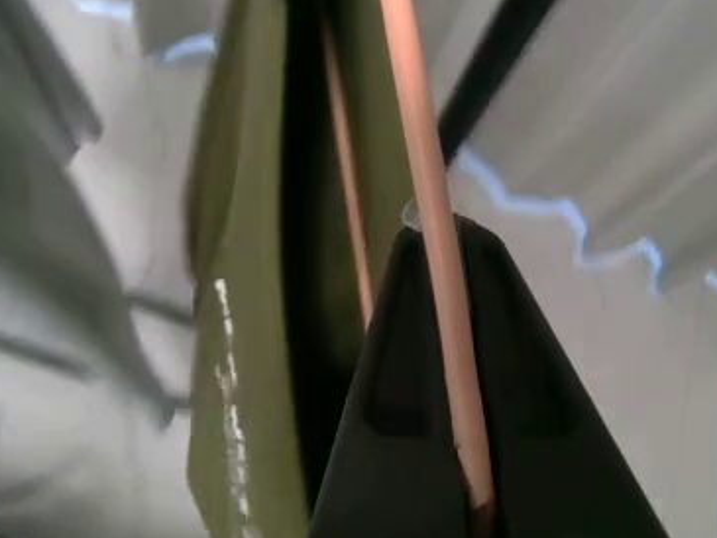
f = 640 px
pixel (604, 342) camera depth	1376 mm
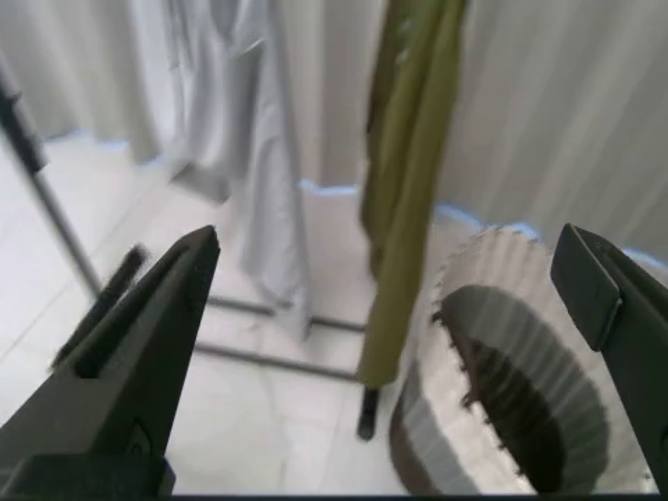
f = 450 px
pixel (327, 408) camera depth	1076 mm
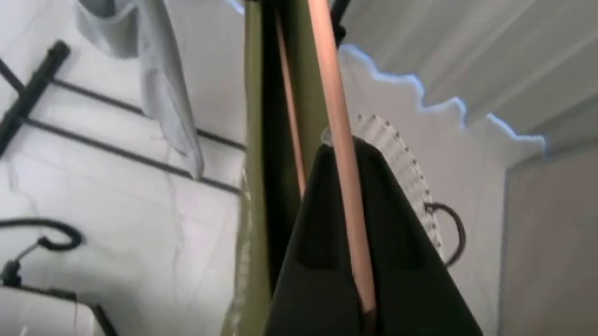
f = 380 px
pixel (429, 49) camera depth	1354 mm
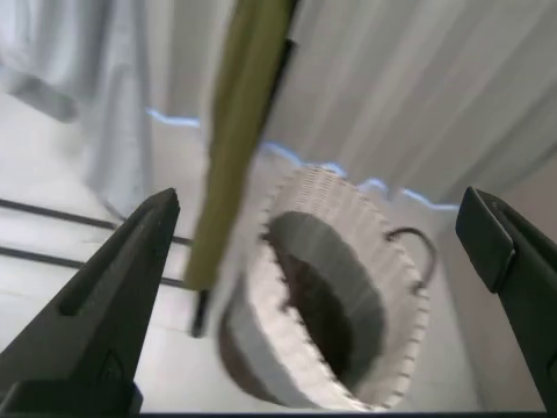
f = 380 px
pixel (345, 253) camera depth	994 mm
